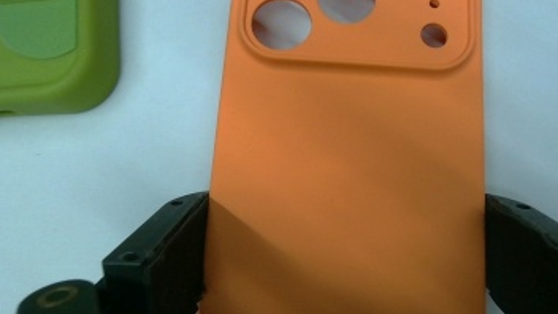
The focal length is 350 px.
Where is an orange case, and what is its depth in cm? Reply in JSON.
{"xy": [344, 259], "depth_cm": 8.1}
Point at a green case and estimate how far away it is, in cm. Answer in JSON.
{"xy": [46, 37], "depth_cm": 10.3}
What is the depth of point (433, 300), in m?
0.079
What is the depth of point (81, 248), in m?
0.106
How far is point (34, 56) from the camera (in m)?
0.103
